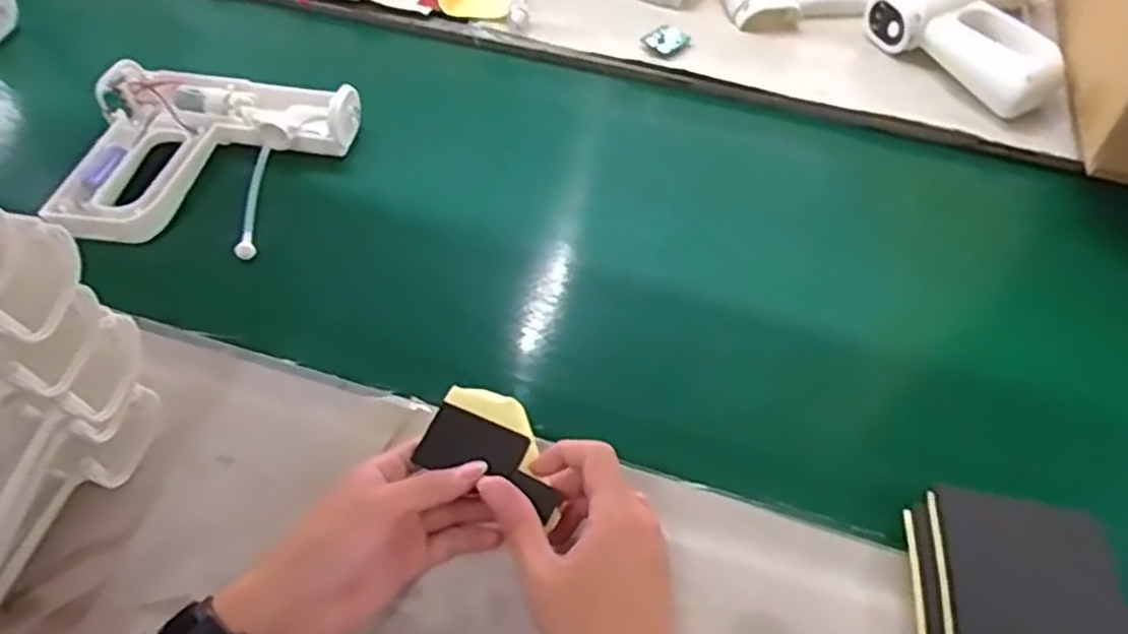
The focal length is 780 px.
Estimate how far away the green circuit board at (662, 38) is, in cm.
76.7
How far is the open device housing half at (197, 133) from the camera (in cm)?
65.0
